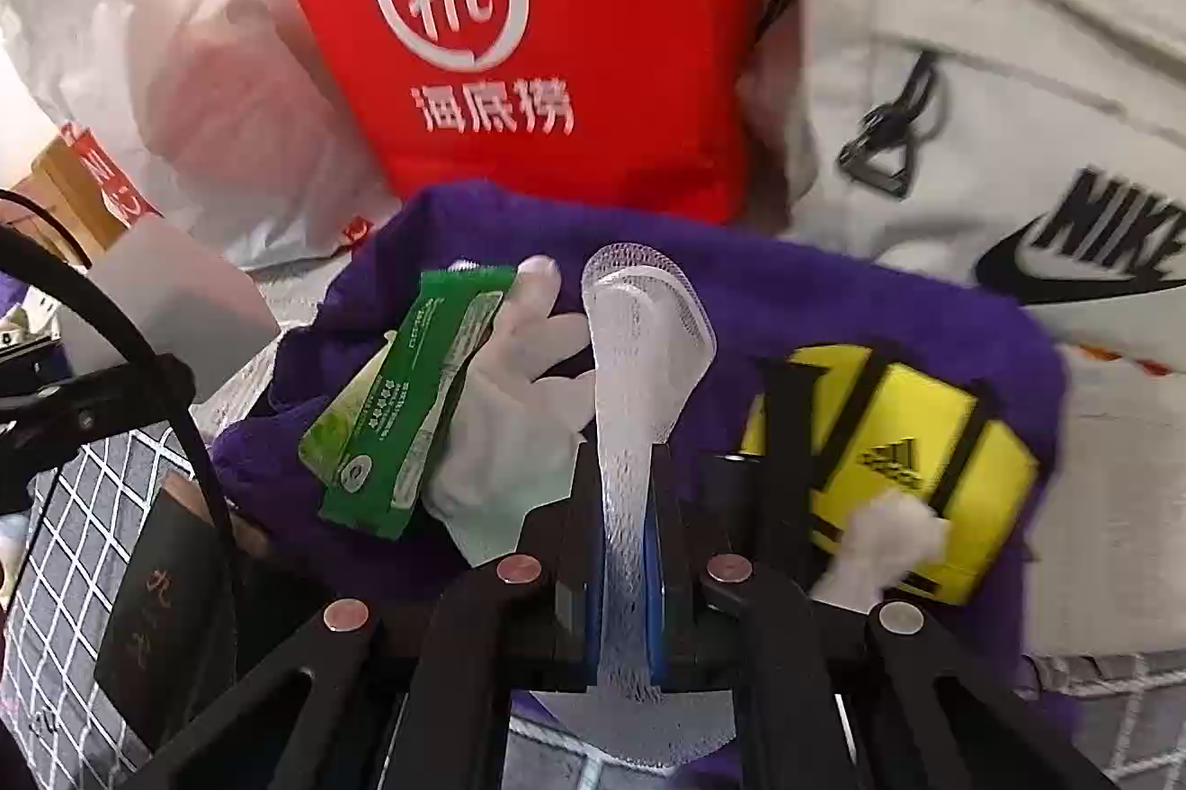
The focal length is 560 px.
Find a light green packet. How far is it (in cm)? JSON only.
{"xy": [374, 444], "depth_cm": 20.2}
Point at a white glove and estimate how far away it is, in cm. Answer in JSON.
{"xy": [513, 431], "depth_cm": 18.0}
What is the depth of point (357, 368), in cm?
26.2
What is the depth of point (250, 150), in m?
0.275
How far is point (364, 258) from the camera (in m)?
0.283
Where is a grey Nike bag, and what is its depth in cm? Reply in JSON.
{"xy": [1023, 115], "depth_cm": 16.5}
